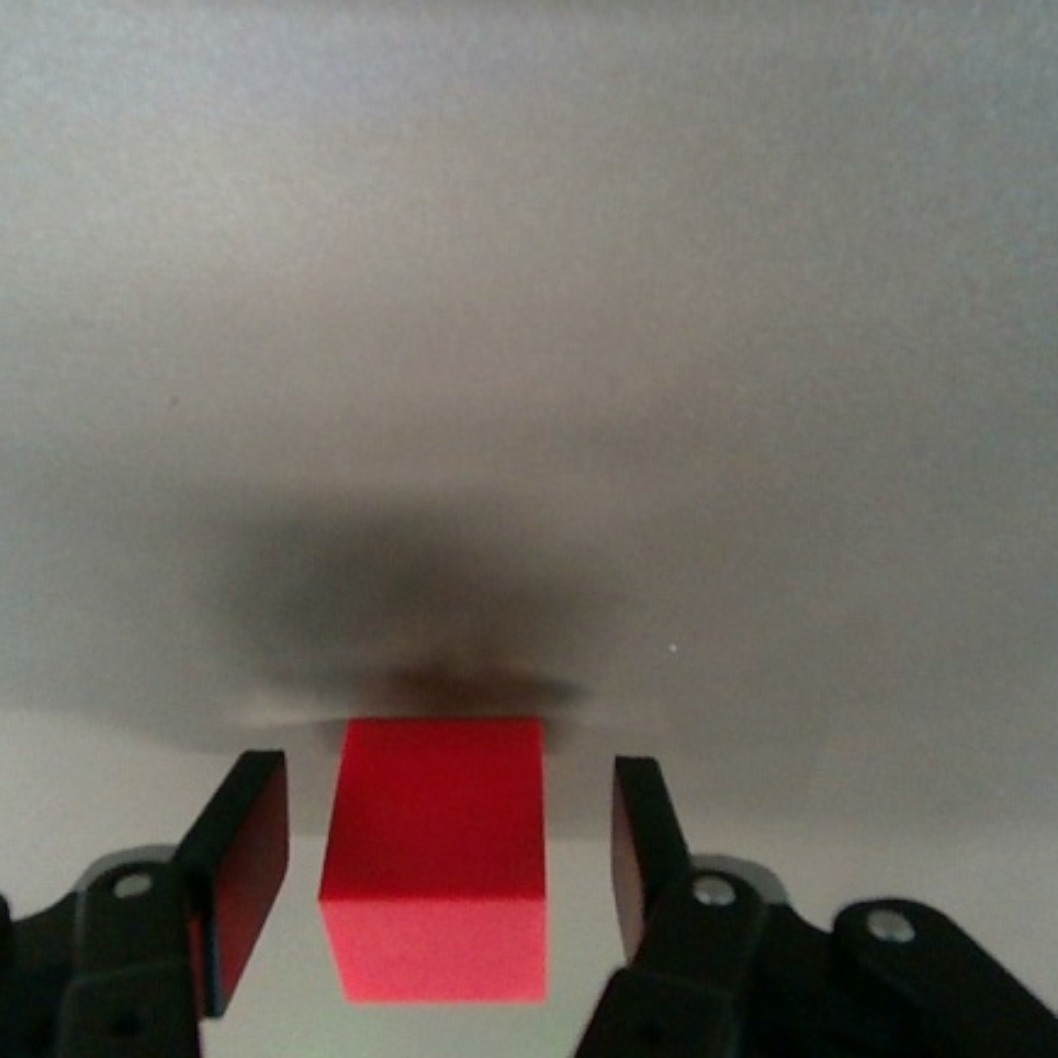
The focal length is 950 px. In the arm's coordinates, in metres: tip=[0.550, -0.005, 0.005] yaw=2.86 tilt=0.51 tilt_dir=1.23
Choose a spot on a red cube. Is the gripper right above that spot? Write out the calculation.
Red cube: pixel (434, 886)
Where the gripper would land: (447, 841)
Gap right in the image ≈ 0.000 m
Gap up in the image ≈ 0.014 m (measured in the arm's xy plane; from this camera angle, the point appears below the landing spot)
Image right, in the arm's axes = (cos(yaw), sin(yaw)) = (cos(2.86), sin(2.86)) = (-0.961, 0.278)
Image up, in the arm's axes = (-sin(yaw), cos(yaw)) = (-0.278, -0.961)
Move = gap right × image right + gap up × image up = 0.000 × (-0.961, 0.278) + 0.014 × (-0.278, -0.961) = (-0.004, -0.013) m
Goal = tip + move = (0.550, -0.005) + (-0.004, -0.013) = (0.546, -0.018) m
Distance to move = √((-0.004)² + (-0.013)²) = 0.014 m
Lined up (within 0.02 m)? 0.014 < 0.02, so yes
